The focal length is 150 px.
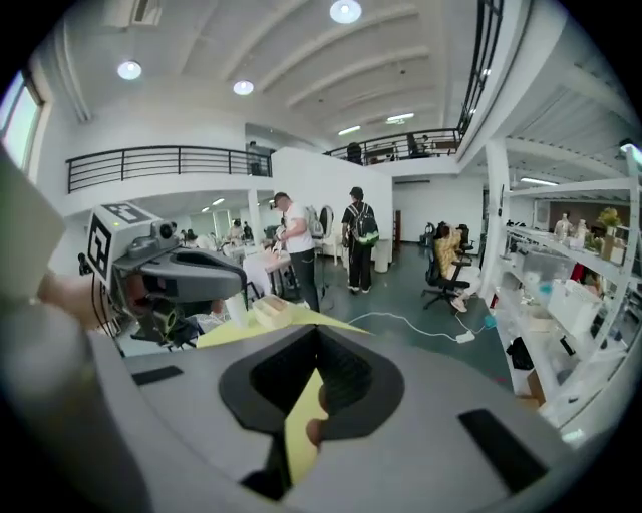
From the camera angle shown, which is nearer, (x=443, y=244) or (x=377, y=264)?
(x=443, y=244)

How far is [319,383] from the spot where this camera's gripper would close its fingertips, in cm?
57.2

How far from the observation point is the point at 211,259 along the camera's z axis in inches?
6.86

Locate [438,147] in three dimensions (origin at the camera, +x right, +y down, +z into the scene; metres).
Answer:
(3.563, -3.051, 3.310)

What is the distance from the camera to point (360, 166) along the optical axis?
324.6cm

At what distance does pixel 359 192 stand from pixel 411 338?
7.167ft

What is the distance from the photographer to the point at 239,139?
4201 mm

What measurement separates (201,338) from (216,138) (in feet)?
18.354

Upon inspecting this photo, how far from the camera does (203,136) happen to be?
3.260 metres

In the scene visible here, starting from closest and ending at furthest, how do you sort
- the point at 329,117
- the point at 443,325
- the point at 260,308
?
the point at 260,308, the point at 443,325, the point at 329,117

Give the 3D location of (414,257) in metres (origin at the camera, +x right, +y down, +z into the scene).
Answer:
(2.815, 0.207, 4.048)

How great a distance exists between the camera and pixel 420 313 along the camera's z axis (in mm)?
1782

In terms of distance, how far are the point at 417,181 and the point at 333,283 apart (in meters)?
4.653

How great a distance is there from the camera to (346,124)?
21.500 feet

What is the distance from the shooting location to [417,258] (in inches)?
154.88

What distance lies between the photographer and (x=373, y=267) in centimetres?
363.7

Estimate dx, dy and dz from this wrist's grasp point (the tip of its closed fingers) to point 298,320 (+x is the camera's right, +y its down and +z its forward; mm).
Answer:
(-115, 360, 735)

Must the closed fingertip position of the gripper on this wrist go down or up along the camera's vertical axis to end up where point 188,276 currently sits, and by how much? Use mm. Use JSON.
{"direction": "up", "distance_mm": 29}

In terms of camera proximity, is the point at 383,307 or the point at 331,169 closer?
the point at 383,307

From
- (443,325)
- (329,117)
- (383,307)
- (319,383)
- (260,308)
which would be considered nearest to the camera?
(319,383)

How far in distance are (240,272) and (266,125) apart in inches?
272.92

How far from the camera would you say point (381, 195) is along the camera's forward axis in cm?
319.9

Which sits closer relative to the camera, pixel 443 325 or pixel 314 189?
pixel 443 325

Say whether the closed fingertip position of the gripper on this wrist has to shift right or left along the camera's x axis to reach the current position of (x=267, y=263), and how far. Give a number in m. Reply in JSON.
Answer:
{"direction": "left", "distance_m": 0.697}

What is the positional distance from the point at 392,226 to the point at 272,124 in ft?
19.496

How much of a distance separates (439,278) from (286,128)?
7355 millimetres

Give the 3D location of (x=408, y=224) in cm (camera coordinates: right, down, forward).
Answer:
(341.7, -95.9, 527.7)
